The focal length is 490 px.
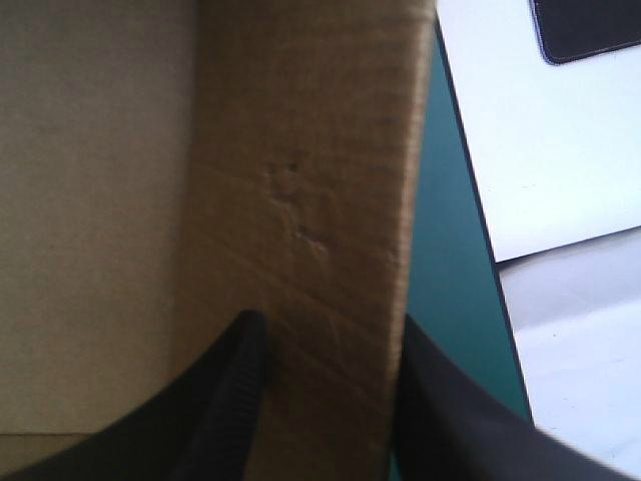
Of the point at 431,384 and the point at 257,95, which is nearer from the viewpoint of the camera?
the point at 431,384

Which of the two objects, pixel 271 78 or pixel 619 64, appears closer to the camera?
pixel 271 78

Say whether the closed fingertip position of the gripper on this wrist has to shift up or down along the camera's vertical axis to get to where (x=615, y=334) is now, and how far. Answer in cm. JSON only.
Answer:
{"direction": "down", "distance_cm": 4.1}

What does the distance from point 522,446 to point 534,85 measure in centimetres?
27.1

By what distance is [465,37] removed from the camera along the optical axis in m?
0.29

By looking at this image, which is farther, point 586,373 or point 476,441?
point 586,373

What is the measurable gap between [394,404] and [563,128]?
25.5 centimetres

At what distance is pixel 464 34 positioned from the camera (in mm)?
287

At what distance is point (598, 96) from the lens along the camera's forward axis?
0.30 meters

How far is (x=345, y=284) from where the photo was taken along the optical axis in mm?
99

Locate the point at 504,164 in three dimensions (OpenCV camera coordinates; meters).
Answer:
(0.111, -0.031, 0.298)

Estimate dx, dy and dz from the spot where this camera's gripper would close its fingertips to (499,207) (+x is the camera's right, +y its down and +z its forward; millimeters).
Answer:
(108, -38, 179)

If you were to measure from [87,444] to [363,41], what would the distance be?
0.08m

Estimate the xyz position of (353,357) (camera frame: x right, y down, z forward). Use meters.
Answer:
(0.007, 0.028, 0.099)

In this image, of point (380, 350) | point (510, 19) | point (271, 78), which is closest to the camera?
point (380, 350)

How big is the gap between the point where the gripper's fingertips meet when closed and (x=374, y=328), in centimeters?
3.1

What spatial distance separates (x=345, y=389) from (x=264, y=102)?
0.228 ft

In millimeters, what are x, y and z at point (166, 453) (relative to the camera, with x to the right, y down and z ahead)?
(-20, 30, 64)

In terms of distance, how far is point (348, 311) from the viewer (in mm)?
99

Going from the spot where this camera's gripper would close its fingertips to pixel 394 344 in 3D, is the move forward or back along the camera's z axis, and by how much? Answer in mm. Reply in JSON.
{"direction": "back", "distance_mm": 29}

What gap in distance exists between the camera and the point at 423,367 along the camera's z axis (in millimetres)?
92

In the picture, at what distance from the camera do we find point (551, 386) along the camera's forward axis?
0.31 meters

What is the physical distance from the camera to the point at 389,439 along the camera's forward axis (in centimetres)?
10.1

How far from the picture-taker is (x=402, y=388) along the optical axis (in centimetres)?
10.0

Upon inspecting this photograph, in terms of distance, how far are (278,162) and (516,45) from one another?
0.757ft

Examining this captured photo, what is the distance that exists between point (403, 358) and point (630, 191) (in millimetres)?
273

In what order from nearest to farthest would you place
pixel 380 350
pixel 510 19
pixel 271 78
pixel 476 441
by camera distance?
pixel 476 441
pixel 380 350
pixel 271 78
pixel 510 19
